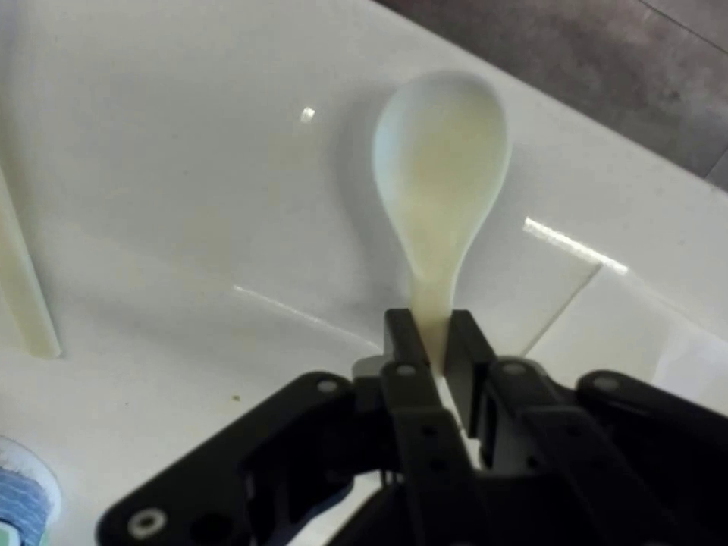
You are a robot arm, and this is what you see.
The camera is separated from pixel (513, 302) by 18.6 cm.
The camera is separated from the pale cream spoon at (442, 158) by 16.1 cm.
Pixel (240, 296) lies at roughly 18.1 cm from the camera.
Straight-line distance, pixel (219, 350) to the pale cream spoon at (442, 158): 9.8 cm.
